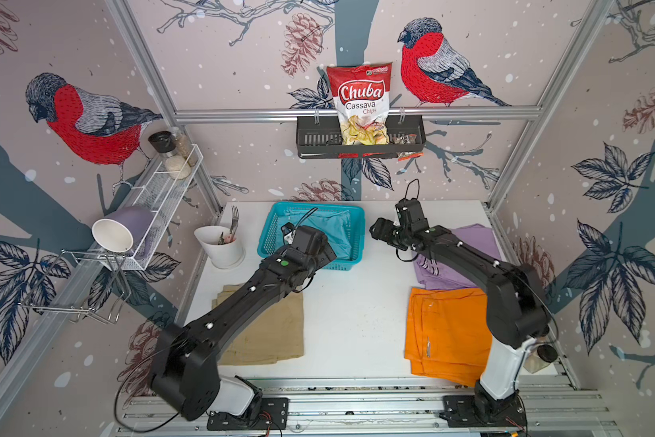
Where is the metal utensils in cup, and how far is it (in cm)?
(230, 237), 102.0 cm
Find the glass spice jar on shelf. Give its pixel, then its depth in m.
(185, 146), 0.875 m
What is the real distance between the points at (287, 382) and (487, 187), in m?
1.093
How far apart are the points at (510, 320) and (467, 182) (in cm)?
83.3
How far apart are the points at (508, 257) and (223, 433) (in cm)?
107.5
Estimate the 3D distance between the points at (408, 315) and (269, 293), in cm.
52.8
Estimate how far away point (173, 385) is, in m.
0.428
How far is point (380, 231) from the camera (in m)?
0.866
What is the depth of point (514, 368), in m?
0.576
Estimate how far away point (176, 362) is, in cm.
45.3
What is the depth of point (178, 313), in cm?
98.9
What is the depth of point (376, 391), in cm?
81.0
